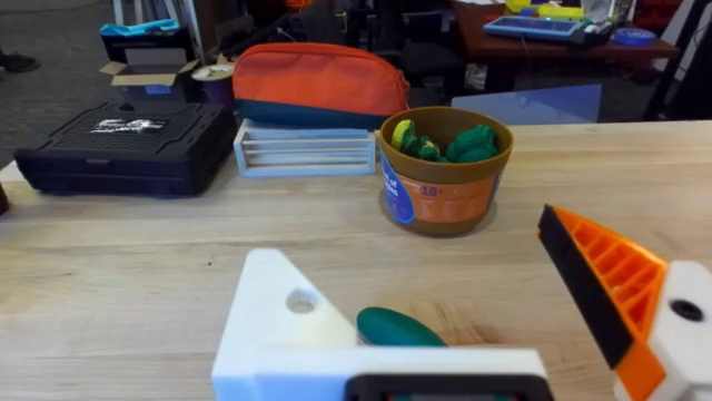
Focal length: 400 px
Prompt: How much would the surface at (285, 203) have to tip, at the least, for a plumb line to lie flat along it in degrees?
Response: 90

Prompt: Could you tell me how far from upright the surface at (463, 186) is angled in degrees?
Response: 5

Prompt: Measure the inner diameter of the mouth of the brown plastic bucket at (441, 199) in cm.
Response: 13.4

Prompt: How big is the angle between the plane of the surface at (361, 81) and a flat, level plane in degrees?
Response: 56

